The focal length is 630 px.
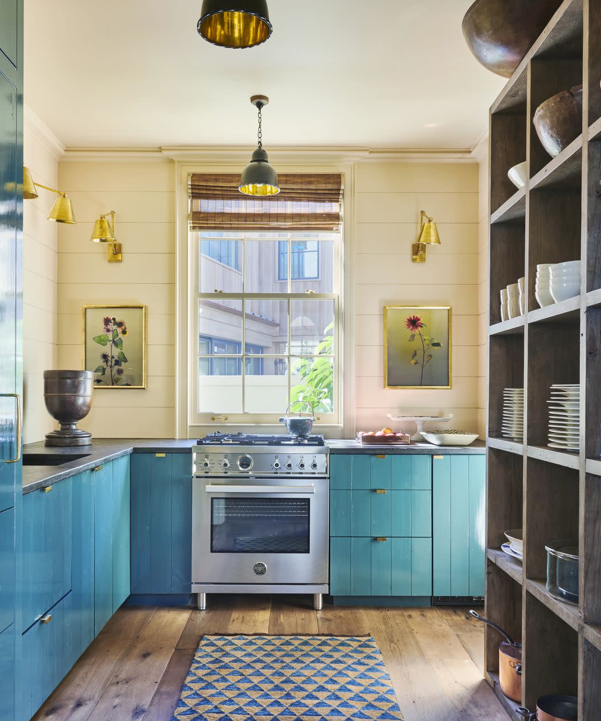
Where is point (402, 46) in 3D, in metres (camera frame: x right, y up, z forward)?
(0.48, 1.48, 2.96)

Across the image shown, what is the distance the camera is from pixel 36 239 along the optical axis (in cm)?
385

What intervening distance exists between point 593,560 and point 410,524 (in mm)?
1910

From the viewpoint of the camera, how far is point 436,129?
3953mm

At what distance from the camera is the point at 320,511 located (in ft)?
11.8

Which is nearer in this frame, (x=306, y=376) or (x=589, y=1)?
(x=589, y=1)

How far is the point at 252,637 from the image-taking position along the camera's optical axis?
10.3ft

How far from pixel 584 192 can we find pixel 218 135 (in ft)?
9.28

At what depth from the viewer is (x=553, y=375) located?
7.40 ft

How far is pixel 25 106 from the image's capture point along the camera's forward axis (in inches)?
142

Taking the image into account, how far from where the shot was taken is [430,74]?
3.23m

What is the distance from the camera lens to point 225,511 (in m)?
3.60

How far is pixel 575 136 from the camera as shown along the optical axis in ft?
6.59

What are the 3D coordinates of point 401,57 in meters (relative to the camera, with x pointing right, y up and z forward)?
(0.49, 1.47, 3.06)

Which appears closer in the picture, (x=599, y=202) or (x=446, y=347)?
(x=599, y=202)

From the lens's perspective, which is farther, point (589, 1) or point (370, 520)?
point (370, 520)

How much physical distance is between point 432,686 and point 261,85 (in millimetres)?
3028

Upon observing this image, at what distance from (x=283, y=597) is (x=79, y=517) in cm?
155

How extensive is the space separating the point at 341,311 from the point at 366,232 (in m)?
0.57

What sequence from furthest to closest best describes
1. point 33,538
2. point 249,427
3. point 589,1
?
point 249,427 > point 33,538 > point 589,1

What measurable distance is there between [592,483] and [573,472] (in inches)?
19.7

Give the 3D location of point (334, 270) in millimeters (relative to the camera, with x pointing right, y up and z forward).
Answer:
(232, 620, 4330)

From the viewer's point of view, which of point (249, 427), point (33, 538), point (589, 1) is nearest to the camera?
point (589, 1)
